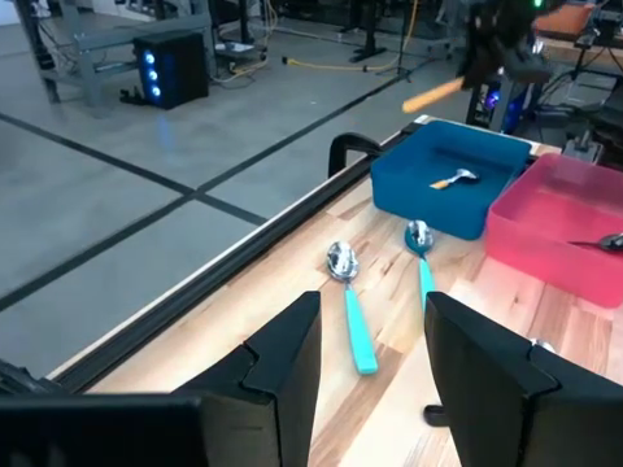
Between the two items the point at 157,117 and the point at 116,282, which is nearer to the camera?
the point at 116,282

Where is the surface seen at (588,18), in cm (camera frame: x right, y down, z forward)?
(116.6, -90.5, 169.4)

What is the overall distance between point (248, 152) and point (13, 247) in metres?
1.339

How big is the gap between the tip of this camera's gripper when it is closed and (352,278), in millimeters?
406

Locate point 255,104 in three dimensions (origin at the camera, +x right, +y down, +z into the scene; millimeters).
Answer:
(-447, -1033, 3399)

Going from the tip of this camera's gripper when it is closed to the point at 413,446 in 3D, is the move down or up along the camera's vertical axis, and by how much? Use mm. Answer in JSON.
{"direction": "down", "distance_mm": 157}

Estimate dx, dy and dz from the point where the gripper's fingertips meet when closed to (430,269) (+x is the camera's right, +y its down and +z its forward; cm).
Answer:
(13.2, 2.4, 40.6)

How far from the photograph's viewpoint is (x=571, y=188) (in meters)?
0.665

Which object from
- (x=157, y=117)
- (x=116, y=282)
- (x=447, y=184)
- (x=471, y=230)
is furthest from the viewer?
(x=157, y=117)

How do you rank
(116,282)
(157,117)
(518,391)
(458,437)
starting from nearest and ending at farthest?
(518,391)
(458,437)
(116,282)
(157,117)

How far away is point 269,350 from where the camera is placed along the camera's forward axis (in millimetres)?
72

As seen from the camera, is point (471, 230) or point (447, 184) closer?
point (471, 230)

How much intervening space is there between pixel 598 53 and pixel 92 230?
2.323 meters

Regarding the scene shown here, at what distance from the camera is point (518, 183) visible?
0.595m

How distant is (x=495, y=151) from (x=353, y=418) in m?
0.559

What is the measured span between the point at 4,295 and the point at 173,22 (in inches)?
96.32

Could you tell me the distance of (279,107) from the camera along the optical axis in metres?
3.352

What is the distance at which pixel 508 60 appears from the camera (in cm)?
45.3

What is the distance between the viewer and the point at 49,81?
135.19 inches

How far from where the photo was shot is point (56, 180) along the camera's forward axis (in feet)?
7.917

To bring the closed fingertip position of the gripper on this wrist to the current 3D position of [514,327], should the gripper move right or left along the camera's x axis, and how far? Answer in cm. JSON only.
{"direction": "right", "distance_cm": 20.6}

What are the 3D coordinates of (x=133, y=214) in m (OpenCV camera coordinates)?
(-0.886, -0.093, 2.142)

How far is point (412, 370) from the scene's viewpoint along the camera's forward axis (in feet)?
1.322

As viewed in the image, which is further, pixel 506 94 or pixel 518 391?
pixel 506 94

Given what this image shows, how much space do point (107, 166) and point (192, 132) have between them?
0.631 meters

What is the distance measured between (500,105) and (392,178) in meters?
1.673

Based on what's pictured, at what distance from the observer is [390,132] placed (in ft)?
9.734
